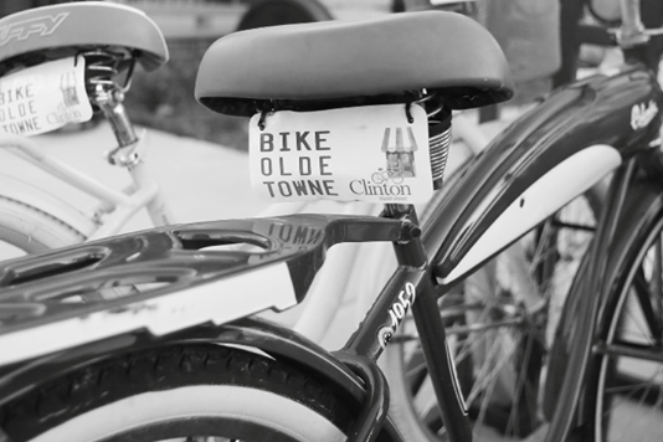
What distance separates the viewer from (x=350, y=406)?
94cm

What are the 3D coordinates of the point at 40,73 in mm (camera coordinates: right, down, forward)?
(-495, -250, 1356)

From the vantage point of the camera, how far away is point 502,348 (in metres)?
2.31

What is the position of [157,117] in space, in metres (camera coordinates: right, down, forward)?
(-1.24, -0.74, 5.73)

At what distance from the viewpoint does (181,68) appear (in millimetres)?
6987

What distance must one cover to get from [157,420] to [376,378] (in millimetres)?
305

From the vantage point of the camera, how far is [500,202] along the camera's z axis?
1.30 meters

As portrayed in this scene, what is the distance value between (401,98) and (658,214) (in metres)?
0.86

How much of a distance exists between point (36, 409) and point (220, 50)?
0.50 metres

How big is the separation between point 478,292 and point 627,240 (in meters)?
0.65

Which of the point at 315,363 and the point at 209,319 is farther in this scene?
the point at 315,363

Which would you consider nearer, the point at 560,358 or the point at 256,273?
the point at 256,273

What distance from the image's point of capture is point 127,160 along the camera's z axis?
4.78 ft

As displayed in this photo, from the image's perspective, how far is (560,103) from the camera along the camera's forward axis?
4.81 feet

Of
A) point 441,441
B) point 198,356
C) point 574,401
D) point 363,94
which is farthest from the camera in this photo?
point 441,441

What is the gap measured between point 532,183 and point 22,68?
89 centimetres

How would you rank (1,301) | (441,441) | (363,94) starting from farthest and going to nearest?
1. (441,441)
2. (363,94)
3. (1,301)

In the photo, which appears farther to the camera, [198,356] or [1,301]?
[198,356]

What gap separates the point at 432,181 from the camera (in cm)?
104

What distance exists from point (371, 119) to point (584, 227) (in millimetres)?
1228

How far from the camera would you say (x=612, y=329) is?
5.41 ft

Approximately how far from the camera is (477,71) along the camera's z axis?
95cm

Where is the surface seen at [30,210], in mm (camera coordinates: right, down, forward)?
(-504, -18, 1349)
